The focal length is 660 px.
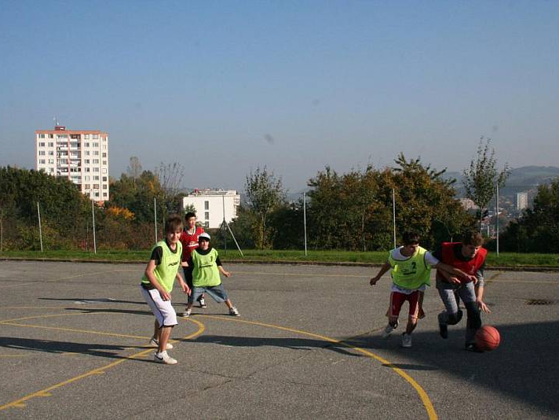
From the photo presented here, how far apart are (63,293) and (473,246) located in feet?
36.6

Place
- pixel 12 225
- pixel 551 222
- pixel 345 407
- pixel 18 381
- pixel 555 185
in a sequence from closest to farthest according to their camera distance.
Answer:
1. pixel 345 407
2. pixel 18 381
3. pixel 551 222
4. pixel 12 225
5. pixel 555 185

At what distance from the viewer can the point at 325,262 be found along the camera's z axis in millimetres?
23579

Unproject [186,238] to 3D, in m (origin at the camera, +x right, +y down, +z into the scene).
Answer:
(-1.80, 0.55, 12.78)

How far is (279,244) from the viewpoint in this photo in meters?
31.4

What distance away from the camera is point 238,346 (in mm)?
9311

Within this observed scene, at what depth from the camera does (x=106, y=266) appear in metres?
24.8

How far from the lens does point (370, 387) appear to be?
7.03 meters

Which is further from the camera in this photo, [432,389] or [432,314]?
[432,314]

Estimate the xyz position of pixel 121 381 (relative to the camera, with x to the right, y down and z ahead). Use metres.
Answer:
(-1.77, 1.91, 7.40)

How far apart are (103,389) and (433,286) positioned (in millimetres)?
11239

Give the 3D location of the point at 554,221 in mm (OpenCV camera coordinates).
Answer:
(11488, 476, 27454)

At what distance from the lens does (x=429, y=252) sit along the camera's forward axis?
29.9 feet

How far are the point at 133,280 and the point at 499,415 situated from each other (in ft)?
48.0

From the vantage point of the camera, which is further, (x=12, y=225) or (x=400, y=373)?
(x=12, y=225)

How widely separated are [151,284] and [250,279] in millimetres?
10676

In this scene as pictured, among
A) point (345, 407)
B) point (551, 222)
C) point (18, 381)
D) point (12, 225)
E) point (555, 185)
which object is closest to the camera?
point (345, 407)

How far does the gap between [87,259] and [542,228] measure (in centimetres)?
1981

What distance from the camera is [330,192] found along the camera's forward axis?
31822 millimetres

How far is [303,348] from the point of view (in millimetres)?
9099

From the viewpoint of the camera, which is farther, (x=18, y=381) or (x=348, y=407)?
(x=18, y=381)

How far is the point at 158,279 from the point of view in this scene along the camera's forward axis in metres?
8.32

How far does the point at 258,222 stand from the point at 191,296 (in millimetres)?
18922
